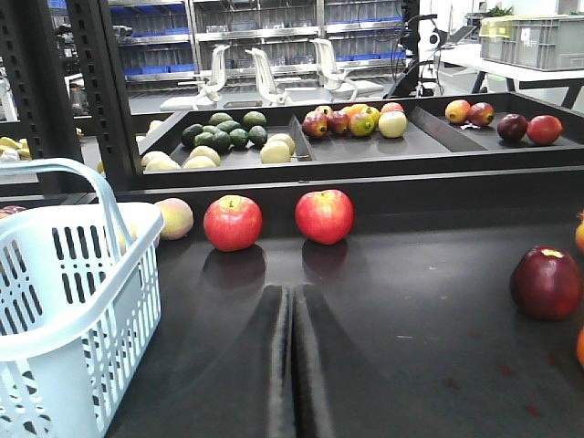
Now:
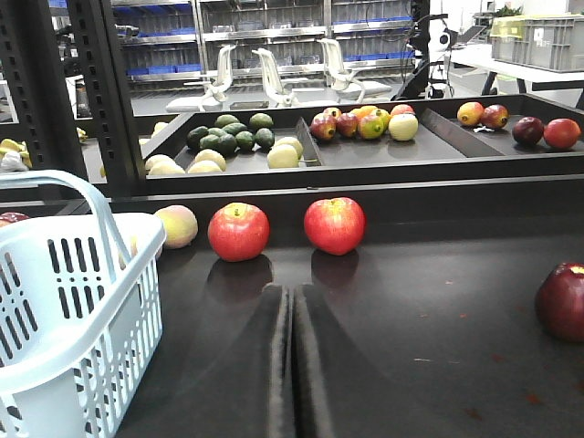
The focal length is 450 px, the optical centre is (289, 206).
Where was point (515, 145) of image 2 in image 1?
[499, 141]
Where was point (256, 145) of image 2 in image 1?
[250, 142]
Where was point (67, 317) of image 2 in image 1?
[70, 301]
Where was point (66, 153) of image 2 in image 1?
[65, 149]
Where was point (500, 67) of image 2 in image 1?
[489, 67]
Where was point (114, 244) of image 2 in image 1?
[117, 227]
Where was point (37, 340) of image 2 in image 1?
[43, 322]
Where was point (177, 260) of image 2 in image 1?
[174, 250]
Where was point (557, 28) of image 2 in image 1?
[543, 28]
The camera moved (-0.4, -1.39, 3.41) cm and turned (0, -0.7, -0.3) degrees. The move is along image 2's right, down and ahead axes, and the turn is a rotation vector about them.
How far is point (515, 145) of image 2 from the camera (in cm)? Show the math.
Same point in image 1: (499, 141)
Lens distortion: small
With the camera's turn undone = (499, 141) rotated by (0, 0.7, 0.3) degrees = (506, 142)
Shift in x = 506 - 515 = -9 px, too small to triangulate
Depth by eye ≈ 120.5 cm
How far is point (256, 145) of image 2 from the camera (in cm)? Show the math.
Same point in image 1: (250, 142)
Lens distortion: small
With the camera's turn undone = (250, 142) rotated by (0, 0.7, 0.3) degrees = (256, 142)
Shift in y = 142 - 145 = -3 px, too small to triangulate
Depth by eye ≈ 136.9 cm
